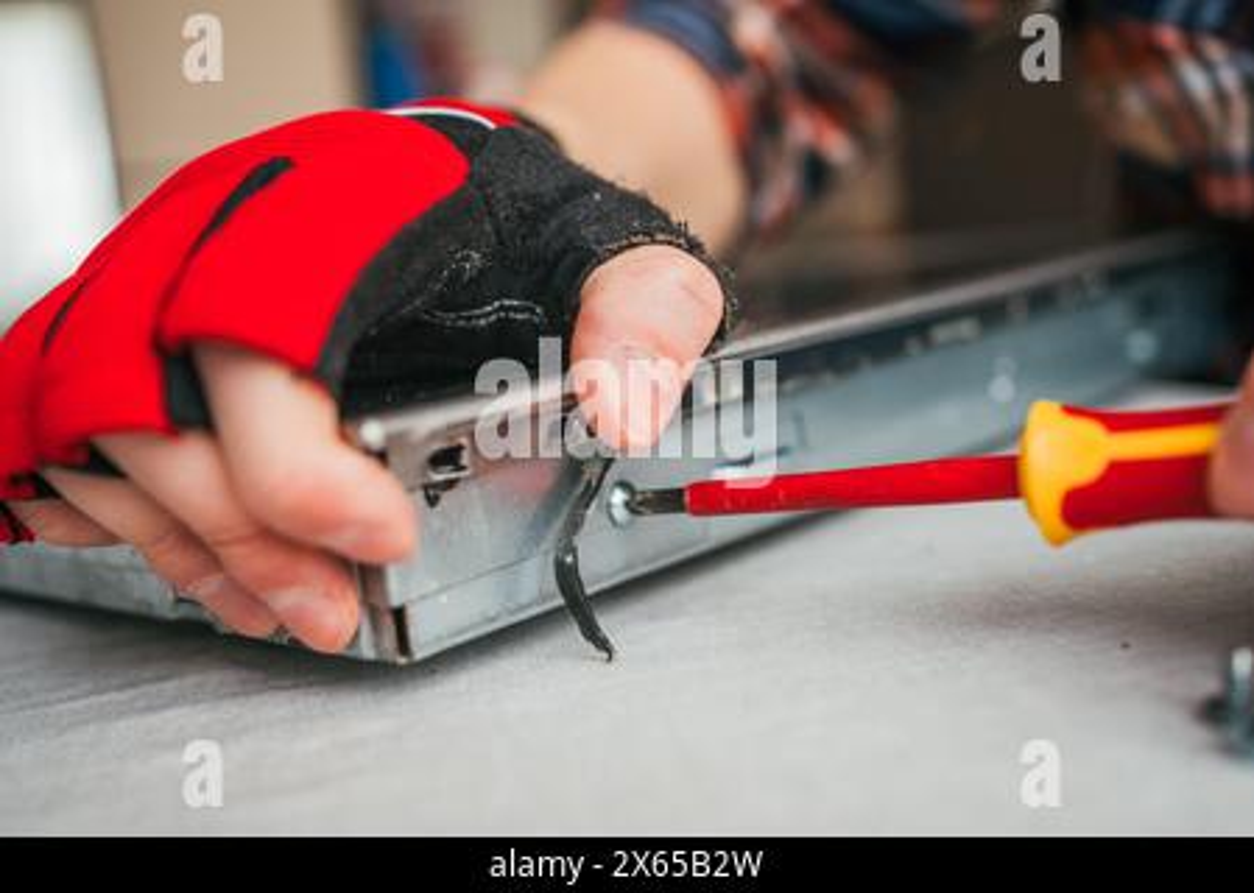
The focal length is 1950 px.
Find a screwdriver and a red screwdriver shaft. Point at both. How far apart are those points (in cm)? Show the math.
Screwdriver: at (1040, 475), depth ≈ 43.8 cm
Red screwdriver shaft: at (861, 486), depth ≈ 47.1 cm
Gap across the image ≈ 3.6 cm
Depth gap = 47.1 - 43.8 = 3.3 cm
Straight-line distance = √(gap across the image² + depth gap²) = √(3.6² + 3.3²) = 4.9 cm
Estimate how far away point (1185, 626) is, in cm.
47.9
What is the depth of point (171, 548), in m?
0.46
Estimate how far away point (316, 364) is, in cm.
41.3
